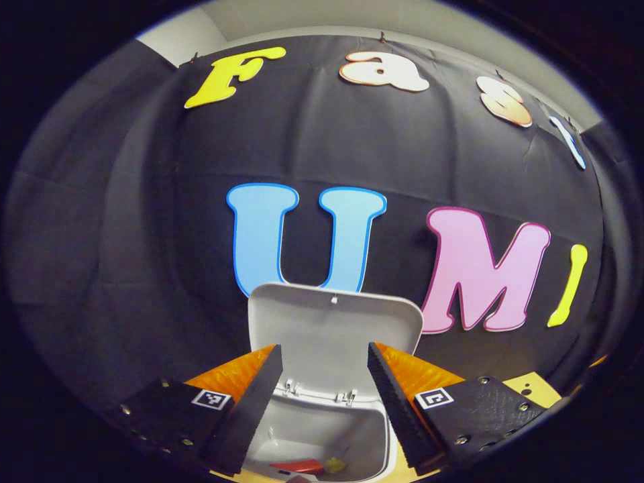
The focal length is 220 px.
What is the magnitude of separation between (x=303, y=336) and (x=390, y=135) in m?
0.457

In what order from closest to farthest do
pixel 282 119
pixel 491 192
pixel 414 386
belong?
pixel 414 386, pixel 491 192, pixel 282 119

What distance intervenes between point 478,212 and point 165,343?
3.143 feet

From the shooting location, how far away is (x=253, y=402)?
7.5cm

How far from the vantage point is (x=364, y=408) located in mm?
204

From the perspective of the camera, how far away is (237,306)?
461 millimetres

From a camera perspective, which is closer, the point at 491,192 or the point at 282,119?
the point at 491,192

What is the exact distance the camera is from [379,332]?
0.660 ft

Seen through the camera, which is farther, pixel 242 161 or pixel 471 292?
pixel 242 161

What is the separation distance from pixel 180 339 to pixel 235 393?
2.099 ft

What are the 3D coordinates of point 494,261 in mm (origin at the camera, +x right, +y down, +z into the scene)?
(376, 45, 355)

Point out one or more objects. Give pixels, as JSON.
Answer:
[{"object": "lid-up bin", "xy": [323, 428]}]

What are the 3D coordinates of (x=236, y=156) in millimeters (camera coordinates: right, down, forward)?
(-201, -228, 442)

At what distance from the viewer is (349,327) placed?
0.676ft

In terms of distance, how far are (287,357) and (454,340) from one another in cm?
40.5

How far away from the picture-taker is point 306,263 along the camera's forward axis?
428 millimetres

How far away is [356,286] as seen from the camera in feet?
1.367

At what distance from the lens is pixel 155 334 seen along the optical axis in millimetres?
469
